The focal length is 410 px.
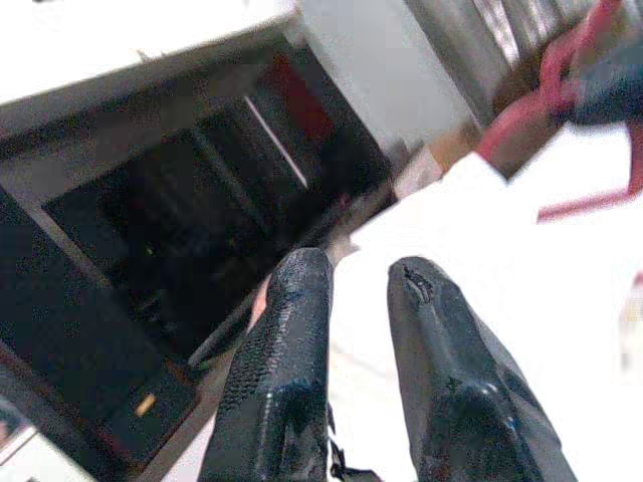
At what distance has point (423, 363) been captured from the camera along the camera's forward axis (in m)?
0.067

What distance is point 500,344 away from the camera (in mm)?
66

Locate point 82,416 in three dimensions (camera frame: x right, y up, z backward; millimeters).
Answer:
(-526, -382, -879)

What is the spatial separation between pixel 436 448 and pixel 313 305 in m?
0.030

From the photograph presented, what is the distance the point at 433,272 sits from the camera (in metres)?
0.079

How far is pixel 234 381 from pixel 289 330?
0.45 inches

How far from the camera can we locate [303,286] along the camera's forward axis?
7.5 cm

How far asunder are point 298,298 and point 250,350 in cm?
1.3

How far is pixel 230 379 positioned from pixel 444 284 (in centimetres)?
4.1

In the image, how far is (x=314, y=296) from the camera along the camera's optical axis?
7.4cm

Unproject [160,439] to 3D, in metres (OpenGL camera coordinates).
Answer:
(-0.383, -0.463, -0.943)

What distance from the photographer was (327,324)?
0.072 m

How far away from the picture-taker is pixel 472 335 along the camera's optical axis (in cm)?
6.6

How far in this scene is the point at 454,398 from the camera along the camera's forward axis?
2.31 inches

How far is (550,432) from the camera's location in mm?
57

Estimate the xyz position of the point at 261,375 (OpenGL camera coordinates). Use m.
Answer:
(-0.009, -0.020, -0.060)
